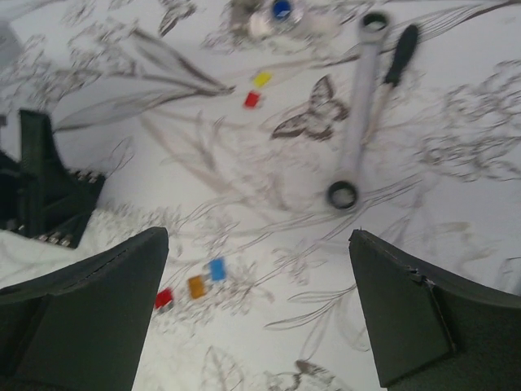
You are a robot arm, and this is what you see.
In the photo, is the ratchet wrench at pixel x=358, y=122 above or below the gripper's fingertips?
above
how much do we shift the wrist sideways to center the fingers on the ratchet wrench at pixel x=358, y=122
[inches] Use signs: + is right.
3.8
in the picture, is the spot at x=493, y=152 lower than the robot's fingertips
no
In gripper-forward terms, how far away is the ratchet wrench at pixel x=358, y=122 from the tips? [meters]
0.167
